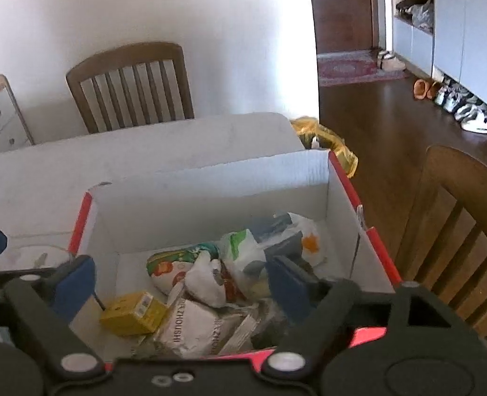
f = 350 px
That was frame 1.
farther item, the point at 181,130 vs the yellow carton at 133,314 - the point at 181,130
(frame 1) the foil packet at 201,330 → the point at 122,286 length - 15.3cm
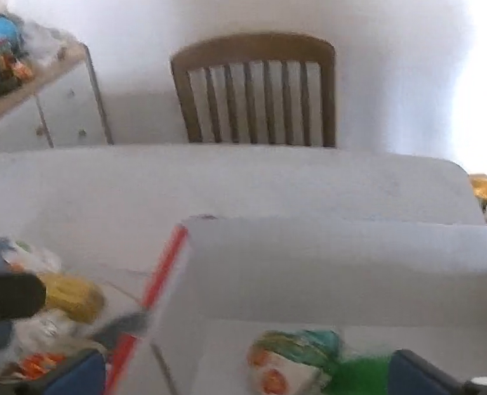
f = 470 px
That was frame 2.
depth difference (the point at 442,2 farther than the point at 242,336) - 71.1cm
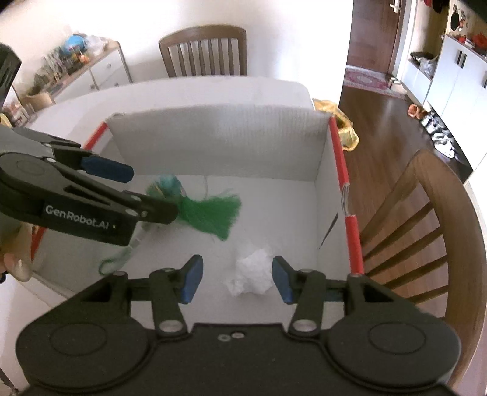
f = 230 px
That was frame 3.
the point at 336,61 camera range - 94.1cm
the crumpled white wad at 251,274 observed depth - 22.1cm
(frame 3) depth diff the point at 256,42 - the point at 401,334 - 89.8cm
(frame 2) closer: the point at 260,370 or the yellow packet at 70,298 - the point at 260,370
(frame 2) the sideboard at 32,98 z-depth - 116.3cm
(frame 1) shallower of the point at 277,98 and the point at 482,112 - the point at 277,98
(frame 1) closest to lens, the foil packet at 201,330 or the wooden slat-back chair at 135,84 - the foil packet
